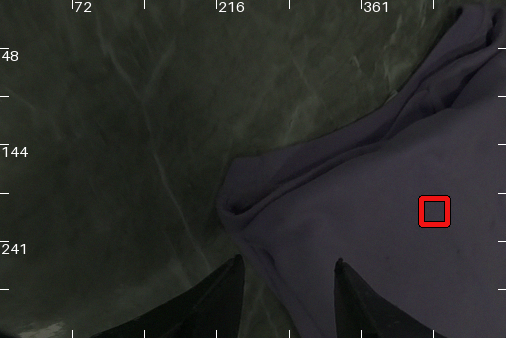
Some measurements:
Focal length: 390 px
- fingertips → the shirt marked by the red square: 5in
